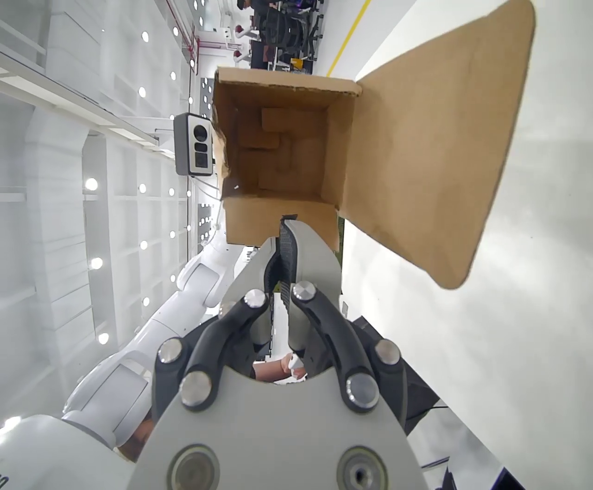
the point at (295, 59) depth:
3419 mm
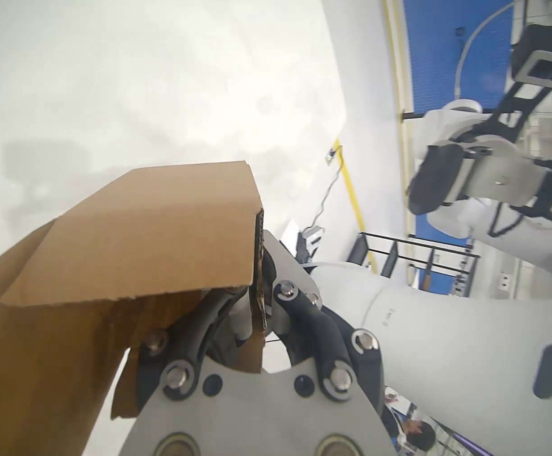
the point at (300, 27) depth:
412 mm
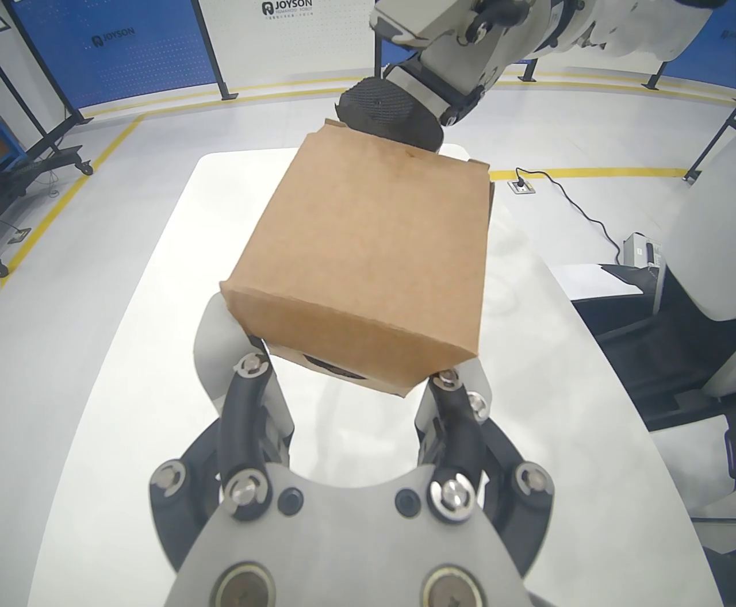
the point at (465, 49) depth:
141 mm
